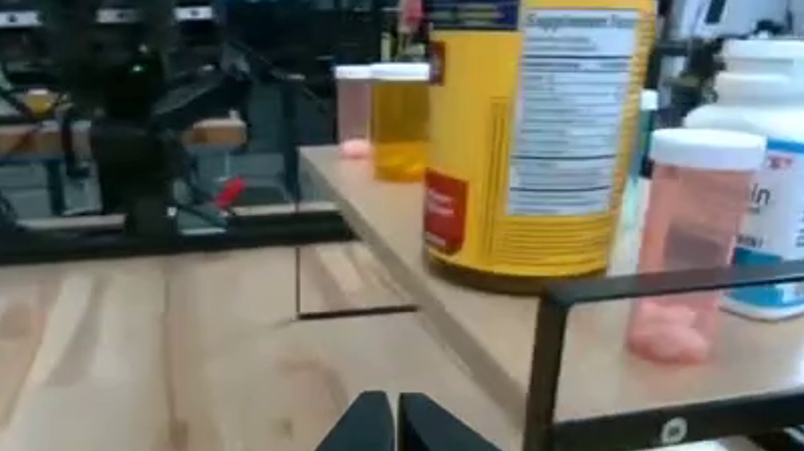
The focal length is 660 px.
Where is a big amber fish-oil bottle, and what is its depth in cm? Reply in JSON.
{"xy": [543, 21], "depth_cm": 19.3}
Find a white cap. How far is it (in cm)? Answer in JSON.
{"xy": [714, 149], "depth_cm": 16.6}
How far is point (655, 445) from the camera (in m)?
0.161
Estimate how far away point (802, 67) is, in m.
0.189
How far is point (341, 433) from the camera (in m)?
0.089
